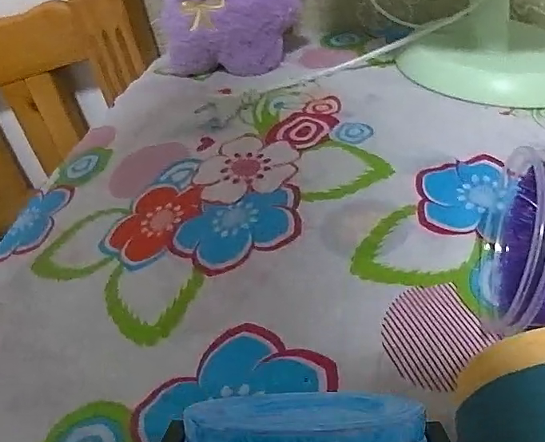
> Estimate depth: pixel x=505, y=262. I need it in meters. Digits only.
0.213
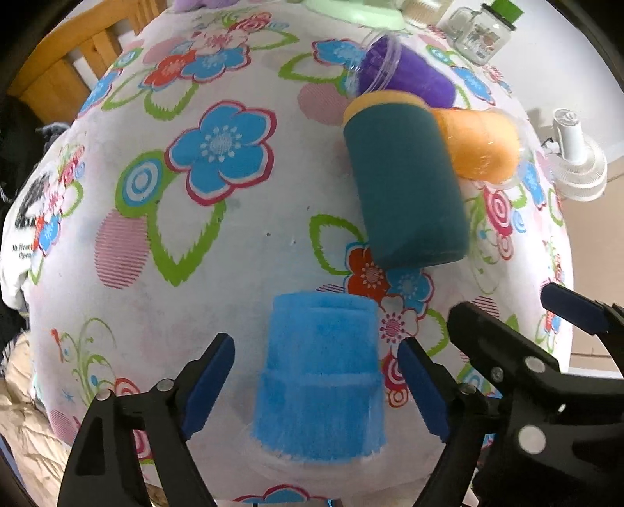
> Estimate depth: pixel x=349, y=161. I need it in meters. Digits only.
0.163
